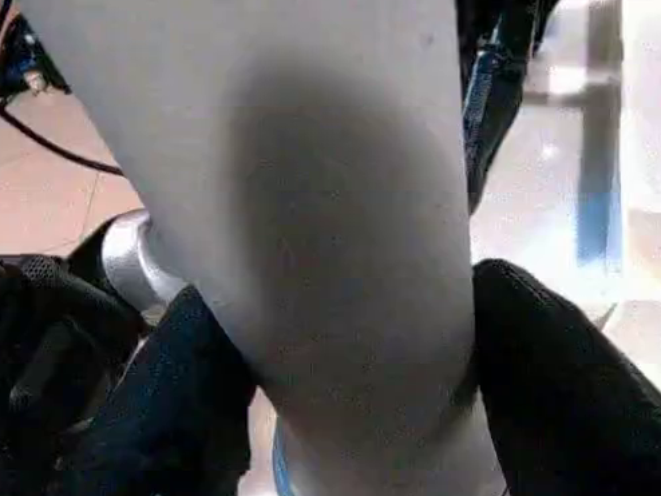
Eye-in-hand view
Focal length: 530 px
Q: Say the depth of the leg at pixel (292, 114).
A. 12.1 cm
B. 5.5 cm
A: B
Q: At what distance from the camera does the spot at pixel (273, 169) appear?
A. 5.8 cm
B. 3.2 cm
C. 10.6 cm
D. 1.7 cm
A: A
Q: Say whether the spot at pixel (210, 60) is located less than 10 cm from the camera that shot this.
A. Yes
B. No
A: A
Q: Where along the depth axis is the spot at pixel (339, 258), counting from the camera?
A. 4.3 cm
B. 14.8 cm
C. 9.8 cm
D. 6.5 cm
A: D
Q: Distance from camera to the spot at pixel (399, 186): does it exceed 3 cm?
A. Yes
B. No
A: A
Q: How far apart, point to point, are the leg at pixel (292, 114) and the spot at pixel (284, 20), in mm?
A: 9 mm
